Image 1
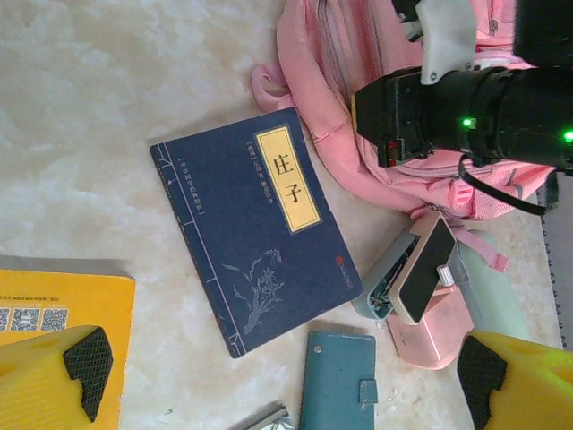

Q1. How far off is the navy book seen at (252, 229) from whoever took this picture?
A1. 303 mm

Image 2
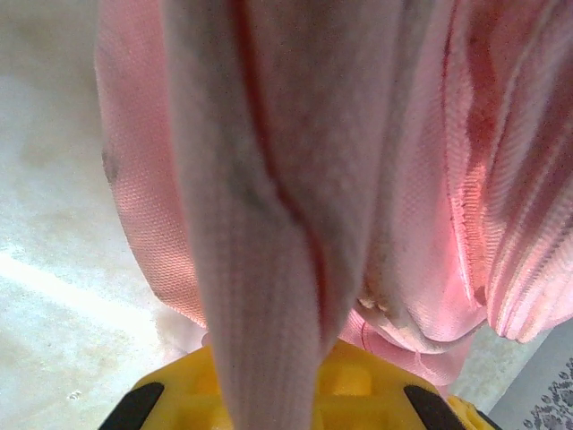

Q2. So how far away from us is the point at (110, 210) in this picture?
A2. 134 mm

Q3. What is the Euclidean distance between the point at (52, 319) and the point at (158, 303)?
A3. 41 mm

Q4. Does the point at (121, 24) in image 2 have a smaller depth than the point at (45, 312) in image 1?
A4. yes

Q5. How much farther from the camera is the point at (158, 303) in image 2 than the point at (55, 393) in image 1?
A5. 88 mm

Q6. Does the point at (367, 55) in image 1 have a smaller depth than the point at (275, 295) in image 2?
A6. no

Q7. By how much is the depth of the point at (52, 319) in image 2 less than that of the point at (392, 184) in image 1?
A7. 237 mm

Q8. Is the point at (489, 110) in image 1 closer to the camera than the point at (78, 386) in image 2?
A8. no

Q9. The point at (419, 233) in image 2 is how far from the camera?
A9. 104 mm

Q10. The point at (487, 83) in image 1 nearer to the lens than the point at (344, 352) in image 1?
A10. yes

